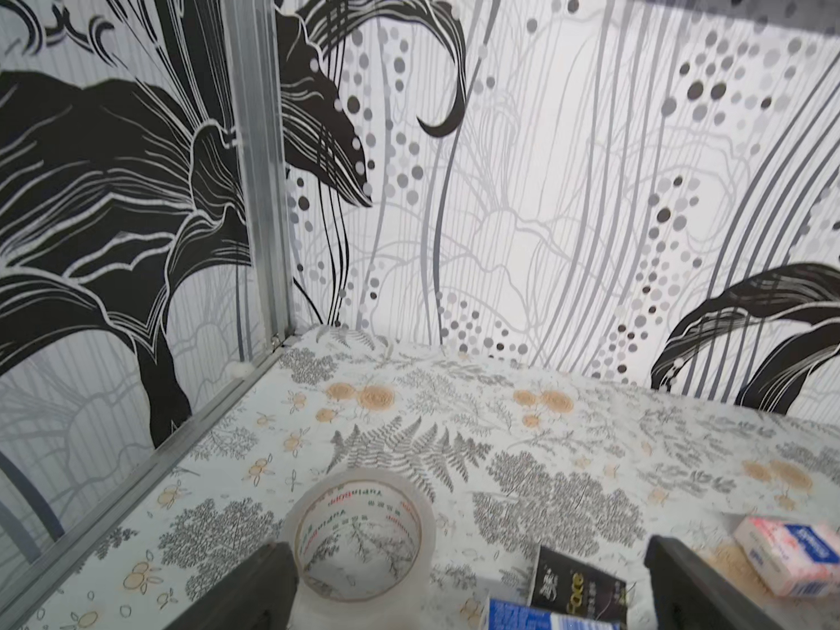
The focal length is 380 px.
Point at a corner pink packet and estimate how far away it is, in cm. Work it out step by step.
Location: (803, 559)
Opposite edges: (798, 596), (805, 524)
Size in the image = sqrt((805 - 798)^2 + (596 - 524)^2) = 72 px
Actual size: about 6.1 cm
Depth = focal length * actual size / size in the image = 380 * 6.1 / 72 = 32.2 cm
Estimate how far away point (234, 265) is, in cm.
44.1
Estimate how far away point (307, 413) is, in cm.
38.6
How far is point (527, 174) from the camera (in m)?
0.436
